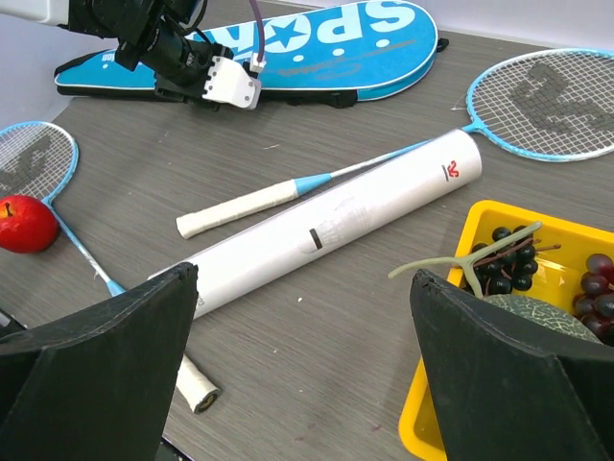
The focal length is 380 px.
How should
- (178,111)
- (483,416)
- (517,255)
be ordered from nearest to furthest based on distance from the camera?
(483,416) < (517,255) < (178,111)

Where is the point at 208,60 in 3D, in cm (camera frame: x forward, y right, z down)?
(50.3, -13.5, -22.8)

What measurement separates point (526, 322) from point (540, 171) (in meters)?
0.442

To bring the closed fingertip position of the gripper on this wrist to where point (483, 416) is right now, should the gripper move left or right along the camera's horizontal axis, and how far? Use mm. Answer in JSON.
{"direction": "right", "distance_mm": 43}

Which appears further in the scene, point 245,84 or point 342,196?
point 245,84

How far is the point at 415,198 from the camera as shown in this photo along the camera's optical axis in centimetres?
41.7

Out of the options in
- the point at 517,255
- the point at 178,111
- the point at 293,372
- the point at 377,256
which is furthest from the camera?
the point at 178,111

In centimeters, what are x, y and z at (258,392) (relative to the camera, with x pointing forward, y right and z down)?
(38.3, -5.1, 16.6)

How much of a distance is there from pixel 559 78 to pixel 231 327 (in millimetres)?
555

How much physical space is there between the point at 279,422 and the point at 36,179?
53.8 centimetres

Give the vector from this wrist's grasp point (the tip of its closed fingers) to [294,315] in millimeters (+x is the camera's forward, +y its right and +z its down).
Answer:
(268, -13, 77)

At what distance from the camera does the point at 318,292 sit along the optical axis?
0.427 meters

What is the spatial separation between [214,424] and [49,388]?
1.166ft

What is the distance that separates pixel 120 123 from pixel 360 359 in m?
0.550

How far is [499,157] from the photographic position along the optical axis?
0.475 meters

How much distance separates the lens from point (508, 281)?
0.358 metres

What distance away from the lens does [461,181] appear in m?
0.428

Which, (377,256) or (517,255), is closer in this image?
(517,255)

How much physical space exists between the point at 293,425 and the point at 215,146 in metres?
0.399

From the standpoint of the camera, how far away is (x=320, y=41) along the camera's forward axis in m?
0.632

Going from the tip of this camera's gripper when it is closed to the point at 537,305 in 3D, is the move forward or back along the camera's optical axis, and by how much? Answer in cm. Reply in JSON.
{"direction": "forward", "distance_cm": 11.3}

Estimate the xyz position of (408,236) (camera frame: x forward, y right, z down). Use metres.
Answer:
(0.442, 0.117, 0.008)

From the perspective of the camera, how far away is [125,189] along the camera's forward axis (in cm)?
55.6

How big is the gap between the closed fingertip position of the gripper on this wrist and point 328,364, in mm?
266

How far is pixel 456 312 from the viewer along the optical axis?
4.01 inches

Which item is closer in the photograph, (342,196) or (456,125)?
(342,196)

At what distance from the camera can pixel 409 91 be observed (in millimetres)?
558
